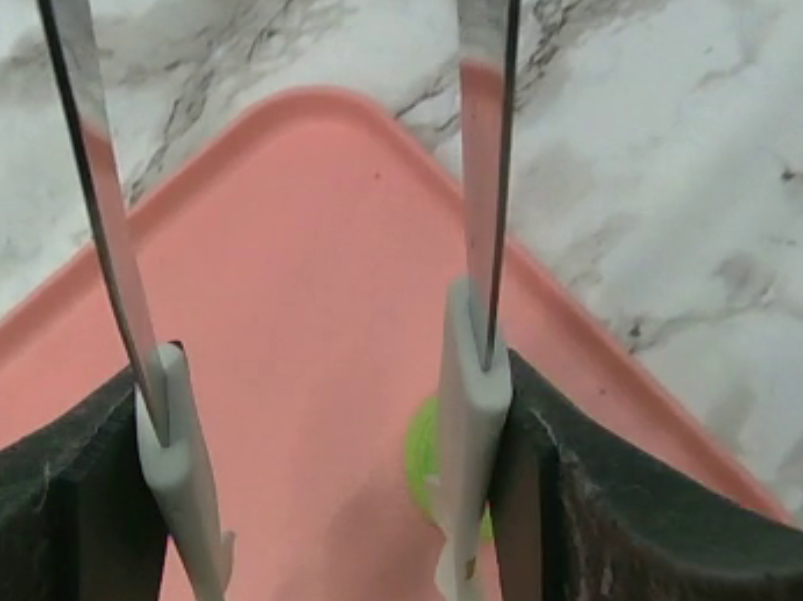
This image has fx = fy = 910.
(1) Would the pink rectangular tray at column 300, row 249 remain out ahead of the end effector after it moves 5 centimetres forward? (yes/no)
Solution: Yes.
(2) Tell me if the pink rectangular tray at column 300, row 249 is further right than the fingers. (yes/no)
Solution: No.
